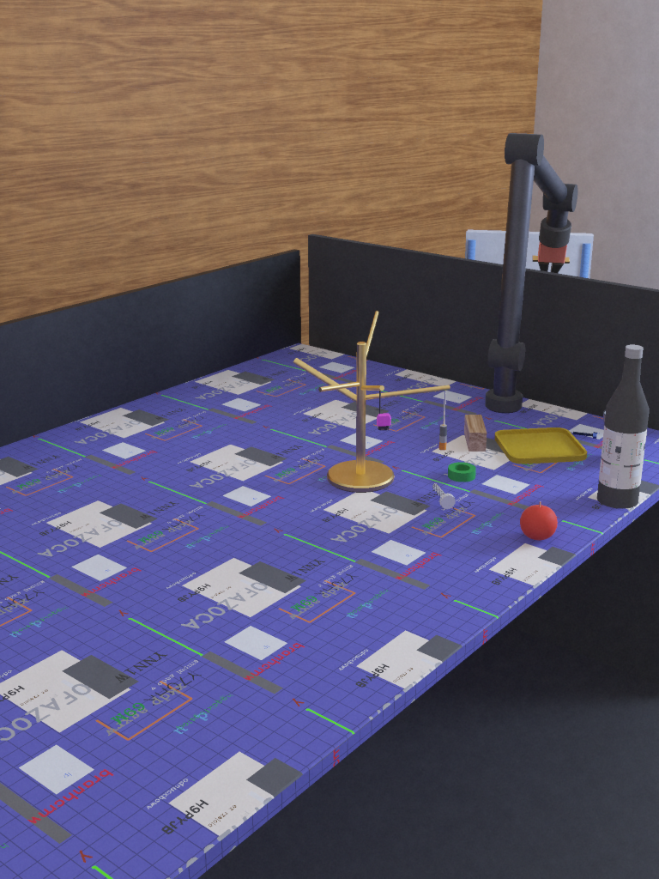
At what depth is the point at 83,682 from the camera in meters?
1.451

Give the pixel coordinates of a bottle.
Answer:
[624, 437]

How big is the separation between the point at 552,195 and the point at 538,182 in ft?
0.282

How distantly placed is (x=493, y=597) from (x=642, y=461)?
0.466 meters

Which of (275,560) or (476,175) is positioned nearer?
(275,560)

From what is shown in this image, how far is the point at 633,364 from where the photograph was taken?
1868mm

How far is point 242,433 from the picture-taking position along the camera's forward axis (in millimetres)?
2305

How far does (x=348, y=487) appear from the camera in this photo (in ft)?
6.616

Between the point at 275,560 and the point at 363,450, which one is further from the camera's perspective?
the point at 363,450

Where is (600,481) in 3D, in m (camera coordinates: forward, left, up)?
(1.964, -0.506, -0.078)

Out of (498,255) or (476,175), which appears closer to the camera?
(498,255)

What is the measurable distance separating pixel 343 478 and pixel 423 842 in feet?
2.458

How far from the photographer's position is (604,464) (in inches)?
76.46

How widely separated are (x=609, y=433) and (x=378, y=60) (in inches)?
120.81

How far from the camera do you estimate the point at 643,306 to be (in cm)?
231.9

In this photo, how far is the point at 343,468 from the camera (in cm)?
209.2

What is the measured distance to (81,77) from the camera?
379.8 cm

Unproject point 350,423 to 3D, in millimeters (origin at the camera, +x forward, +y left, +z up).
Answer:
(2355, -47, 36)
